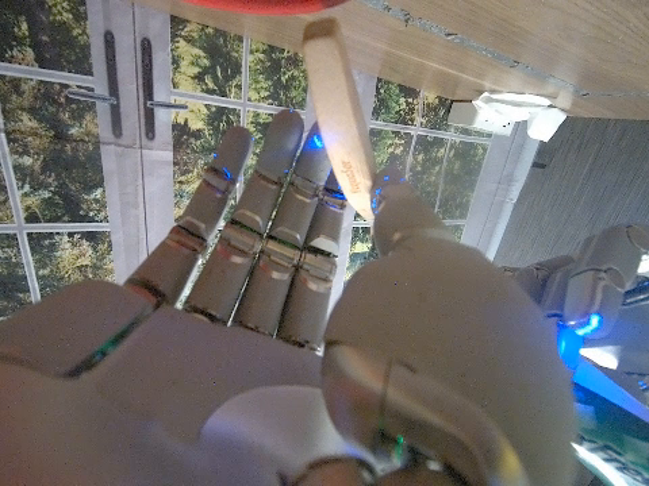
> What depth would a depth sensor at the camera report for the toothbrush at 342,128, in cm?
10.9 centimeters
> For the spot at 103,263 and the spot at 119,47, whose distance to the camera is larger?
The spot at 103,263
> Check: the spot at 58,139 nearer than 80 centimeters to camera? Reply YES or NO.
YES
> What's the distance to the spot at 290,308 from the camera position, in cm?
11.4 centimeters
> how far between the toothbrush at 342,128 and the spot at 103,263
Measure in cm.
52.8 centimeters
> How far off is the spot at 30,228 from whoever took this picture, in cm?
40.1 centimeters
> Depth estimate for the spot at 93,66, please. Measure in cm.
38.0 centimeters
